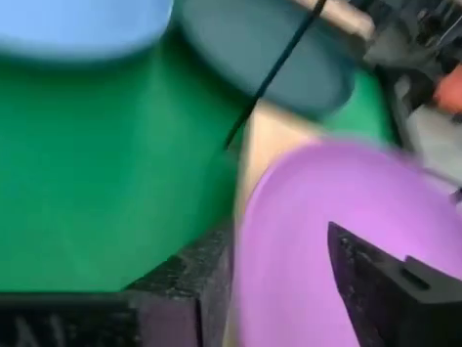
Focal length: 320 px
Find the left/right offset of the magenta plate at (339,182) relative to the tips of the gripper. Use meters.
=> right 0.047 m
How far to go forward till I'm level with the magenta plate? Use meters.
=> approximately 0.086 m
